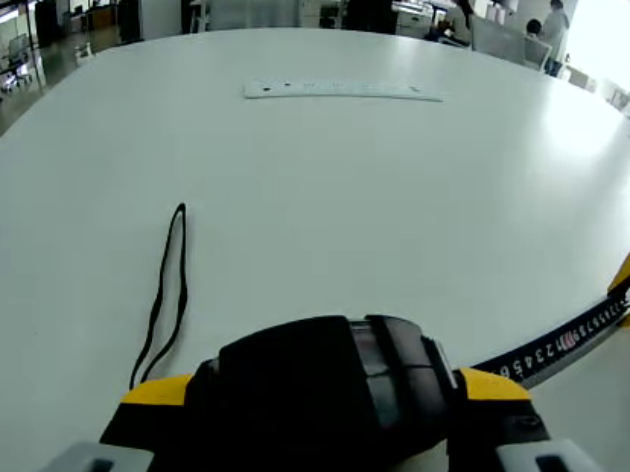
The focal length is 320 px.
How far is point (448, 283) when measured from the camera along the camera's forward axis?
7.63 inches

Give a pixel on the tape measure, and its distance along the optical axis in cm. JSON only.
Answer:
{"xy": [321, 355], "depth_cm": 7.4}

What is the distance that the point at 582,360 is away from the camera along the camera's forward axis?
14.9 centimetres

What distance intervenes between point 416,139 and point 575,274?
220 mm

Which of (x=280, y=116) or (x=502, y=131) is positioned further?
(x=502, y=131)

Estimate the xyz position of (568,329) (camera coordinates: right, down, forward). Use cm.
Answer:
(16.5, 6.3, 15.6)

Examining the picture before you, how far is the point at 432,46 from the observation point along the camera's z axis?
2.775 ft

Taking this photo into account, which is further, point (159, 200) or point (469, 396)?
point (159, 200)

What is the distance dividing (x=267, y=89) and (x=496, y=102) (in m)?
0.418

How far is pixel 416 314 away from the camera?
177 millimetres

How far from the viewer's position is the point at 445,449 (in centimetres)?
12.1

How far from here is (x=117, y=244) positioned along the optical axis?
0.198 metres

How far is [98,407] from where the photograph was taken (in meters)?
0.121

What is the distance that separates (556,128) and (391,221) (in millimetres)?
506

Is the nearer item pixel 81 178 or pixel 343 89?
pixel 81 178

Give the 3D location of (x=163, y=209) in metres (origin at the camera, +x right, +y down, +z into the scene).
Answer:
(-0.116, -0.020, 0.226)

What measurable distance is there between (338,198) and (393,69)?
0.437 meters

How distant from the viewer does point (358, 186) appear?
0.260 m
